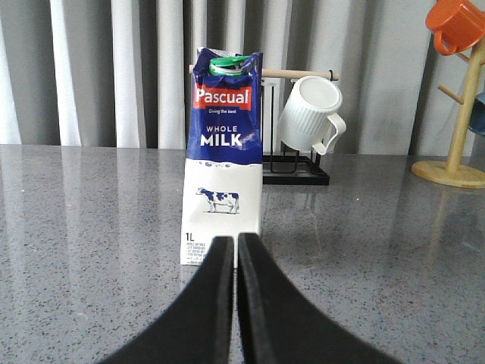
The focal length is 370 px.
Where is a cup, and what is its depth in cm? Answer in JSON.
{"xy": [308, 115], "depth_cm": 54.5}
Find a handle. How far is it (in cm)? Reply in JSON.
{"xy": [337, 121], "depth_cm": 54.1}
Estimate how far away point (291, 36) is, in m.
0.762
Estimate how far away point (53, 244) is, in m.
0.382
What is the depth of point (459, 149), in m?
0.668
